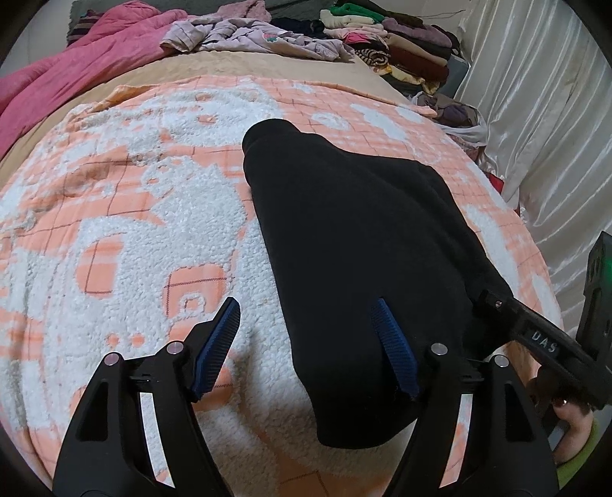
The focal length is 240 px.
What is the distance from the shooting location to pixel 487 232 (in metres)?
0.280

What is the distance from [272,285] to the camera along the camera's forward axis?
170 mm

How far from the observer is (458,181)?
346 millimetres

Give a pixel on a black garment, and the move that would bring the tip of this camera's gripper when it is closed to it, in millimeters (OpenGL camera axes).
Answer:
[355,244], offset (32, 34, -16)

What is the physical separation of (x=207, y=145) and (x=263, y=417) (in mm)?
268

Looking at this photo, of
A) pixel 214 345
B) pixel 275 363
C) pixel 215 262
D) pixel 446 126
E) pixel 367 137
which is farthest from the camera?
pixel 446 126

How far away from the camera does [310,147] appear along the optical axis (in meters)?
0.183

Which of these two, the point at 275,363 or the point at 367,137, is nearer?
the point at 275,363

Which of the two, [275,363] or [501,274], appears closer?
[275,363]

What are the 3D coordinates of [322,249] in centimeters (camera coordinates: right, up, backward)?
(1.0, -0.3, -14.5)

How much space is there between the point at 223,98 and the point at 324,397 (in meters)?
0.402

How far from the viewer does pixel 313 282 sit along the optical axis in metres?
0.138

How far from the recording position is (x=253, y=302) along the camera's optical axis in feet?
0.522

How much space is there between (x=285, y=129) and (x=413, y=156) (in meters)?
0.248

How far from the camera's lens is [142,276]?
0.146m

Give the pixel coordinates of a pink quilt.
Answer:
[77,64]

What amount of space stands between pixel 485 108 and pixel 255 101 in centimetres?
177.0

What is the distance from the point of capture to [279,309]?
0.529 ft

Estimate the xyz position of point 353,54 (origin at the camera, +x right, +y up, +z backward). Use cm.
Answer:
(19.1, 75.7, -70.7)
